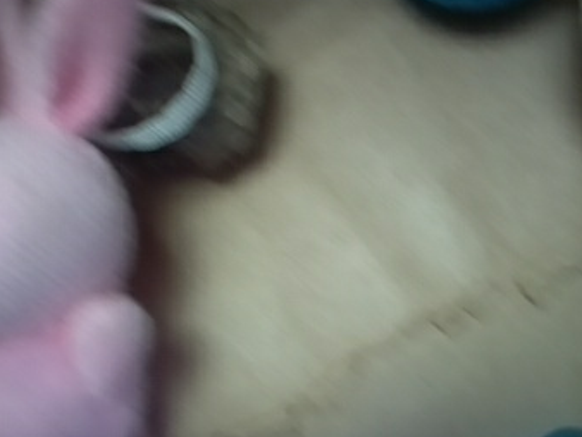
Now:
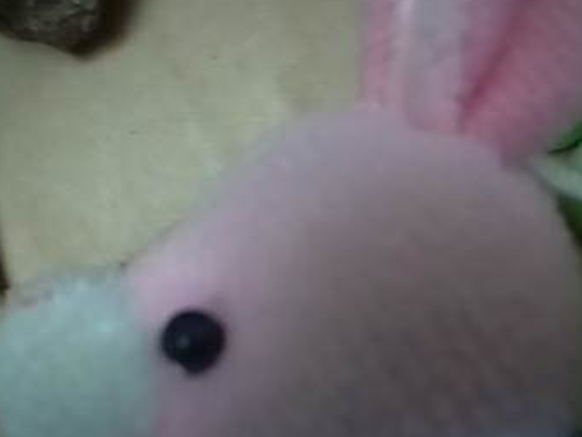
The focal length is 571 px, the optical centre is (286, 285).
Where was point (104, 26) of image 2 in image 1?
[246, 152]
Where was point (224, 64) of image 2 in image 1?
[380, 173]
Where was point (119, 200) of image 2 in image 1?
[281, 334]
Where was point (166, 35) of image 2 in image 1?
[313, 152]
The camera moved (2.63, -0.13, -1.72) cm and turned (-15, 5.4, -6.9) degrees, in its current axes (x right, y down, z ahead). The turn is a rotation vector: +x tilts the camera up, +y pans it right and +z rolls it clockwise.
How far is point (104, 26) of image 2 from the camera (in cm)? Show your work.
Match in image 1: (246, 152)
Lens distortion: too large to triangulate
Estimated depth ≈ 12.2 cm
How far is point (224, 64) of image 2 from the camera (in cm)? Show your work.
Match in image 1: (380, 173)
Lens distortion: small
Corrected for the turn = (380, 173) rotated by (15, -5.4, 6.9) degrees = (354, 19)
Shift in x = 354 - 224 = 130 px
Pixels from centre = 354 - 286 = 68 px
Depth = (focal length · move right - pixels from centre · move ahead) / shift = (571 · 2.63 - 68 · (-1.72)) / 130 = (1501.73 - (-116.96)) / 130 = 1618.69 / 130 = 12.5 cm
